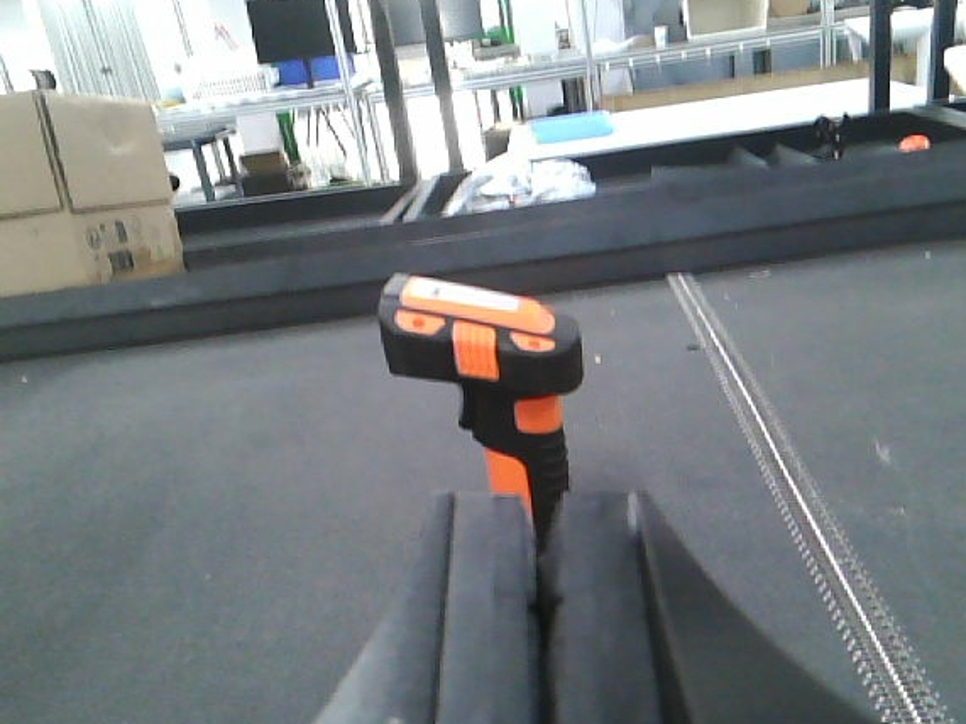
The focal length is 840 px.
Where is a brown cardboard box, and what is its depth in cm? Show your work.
Pixel: (88, 217)
Edge pixels: (91, 97), (91, 283)
Span in the image = 283 - 97 = 186 px
Actual span ≈ 23.1 cm
Distance = focal length · actual span / span in the image = 840 · 23.1 / 186 = 104.3 cm
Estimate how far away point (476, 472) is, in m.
0.609
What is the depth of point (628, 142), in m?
2.096
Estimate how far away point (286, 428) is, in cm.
72.1
